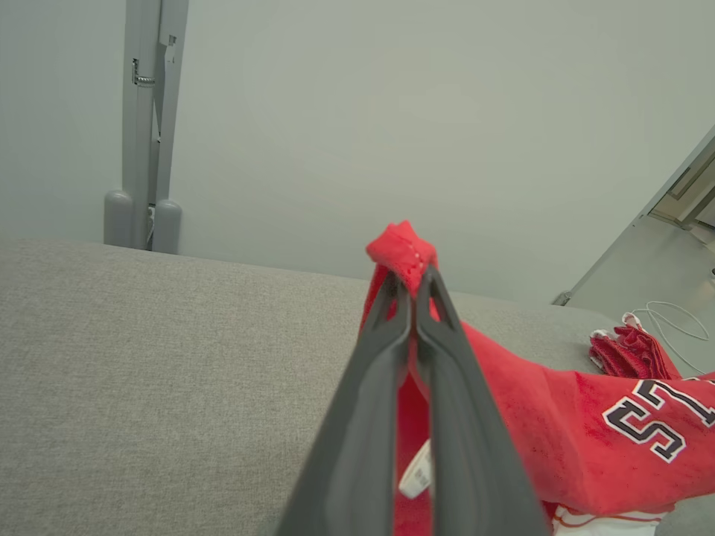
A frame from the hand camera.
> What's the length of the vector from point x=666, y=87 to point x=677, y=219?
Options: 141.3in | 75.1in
141.3in
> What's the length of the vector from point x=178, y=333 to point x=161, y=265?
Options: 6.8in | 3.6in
3.6in
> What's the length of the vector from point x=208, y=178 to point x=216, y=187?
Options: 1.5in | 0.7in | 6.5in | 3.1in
0.7in
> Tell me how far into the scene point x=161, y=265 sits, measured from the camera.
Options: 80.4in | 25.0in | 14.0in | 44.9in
14.0in
